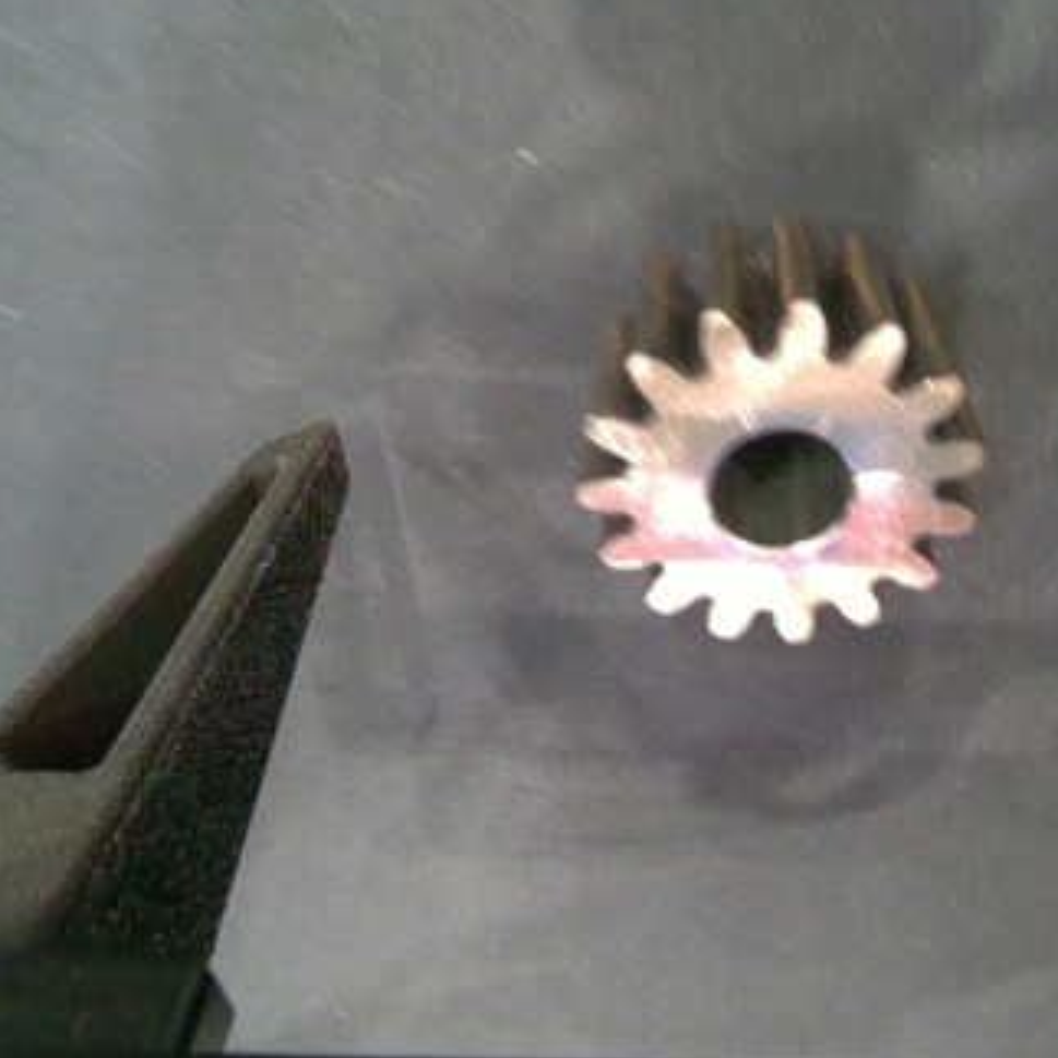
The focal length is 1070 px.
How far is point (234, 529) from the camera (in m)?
0.10
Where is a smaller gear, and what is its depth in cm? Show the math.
Location: (787, 447)
Edge pixels: (598, 415), (980, 452)
Apparent span = √((980 - 598)² + (452 - 415)²) = 384 px
Actual span ≈ 3.9 cm
Depth = focal length × actual span / apparent span = 1070 × 3.9 / 384 = 10.9 cm
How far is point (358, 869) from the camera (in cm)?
18.9
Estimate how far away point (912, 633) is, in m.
0.15
